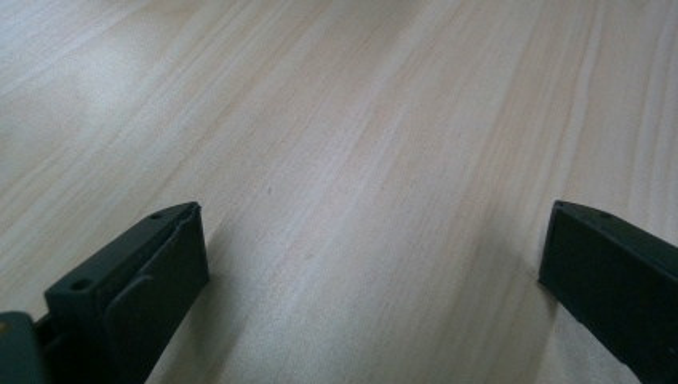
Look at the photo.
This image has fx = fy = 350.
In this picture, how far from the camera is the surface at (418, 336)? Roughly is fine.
4 in
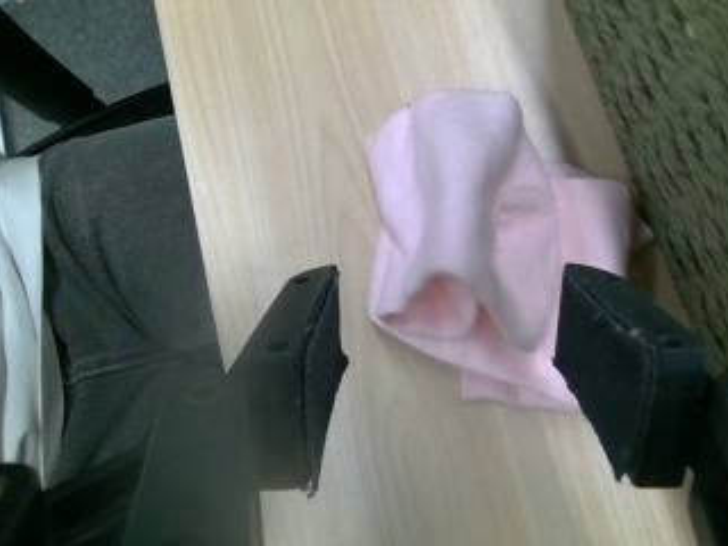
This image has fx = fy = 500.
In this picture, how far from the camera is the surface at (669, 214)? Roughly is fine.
6 in
